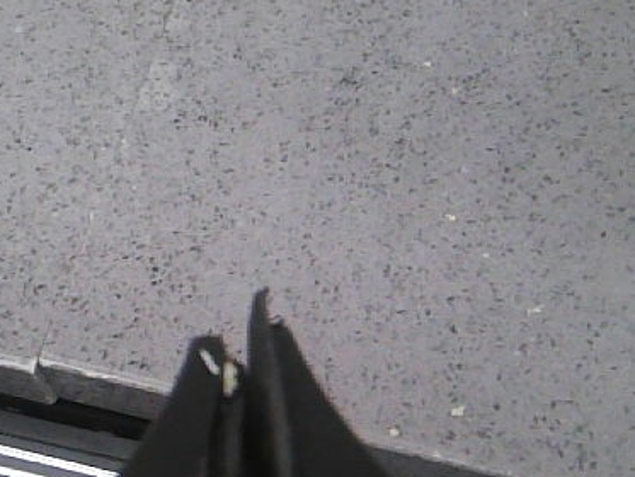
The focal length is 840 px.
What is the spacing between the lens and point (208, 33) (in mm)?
352

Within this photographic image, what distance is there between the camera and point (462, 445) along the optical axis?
0.926ft

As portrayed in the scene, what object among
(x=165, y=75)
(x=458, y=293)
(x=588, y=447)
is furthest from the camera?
(x=165, y=75)

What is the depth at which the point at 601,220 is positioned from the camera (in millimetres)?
325

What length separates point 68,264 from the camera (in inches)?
11.77

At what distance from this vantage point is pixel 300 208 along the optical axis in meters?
0.317

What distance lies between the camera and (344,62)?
35.1 centimetres

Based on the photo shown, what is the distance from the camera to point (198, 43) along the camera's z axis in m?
0.349

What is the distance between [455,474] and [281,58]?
0.571 ft

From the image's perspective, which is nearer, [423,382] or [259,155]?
[423,382]

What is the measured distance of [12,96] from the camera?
33.1 centimetres

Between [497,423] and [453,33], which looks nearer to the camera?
[497,423]

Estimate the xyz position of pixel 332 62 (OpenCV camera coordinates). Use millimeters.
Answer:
(7, -74, 350)

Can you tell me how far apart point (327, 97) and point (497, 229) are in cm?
8.4

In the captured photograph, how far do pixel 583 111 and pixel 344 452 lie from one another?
0.293 m

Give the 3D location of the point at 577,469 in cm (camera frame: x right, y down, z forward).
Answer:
(8.1, 7.1, 28.2)

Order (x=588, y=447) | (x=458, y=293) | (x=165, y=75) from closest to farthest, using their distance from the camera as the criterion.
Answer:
1. (x=588, y=447)
2. (x=458, y=293)
3. (x=165, y=75)

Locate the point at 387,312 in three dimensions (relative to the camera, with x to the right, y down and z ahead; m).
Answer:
(0.024, 0.026, 0.301)

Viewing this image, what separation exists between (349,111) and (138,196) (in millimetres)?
92

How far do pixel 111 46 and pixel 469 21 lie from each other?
0.508ft

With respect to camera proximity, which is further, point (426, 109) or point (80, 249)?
point (426, 109)

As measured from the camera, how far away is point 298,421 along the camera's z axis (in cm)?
8.9

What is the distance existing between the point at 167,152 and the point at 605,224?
16.6 centimetres
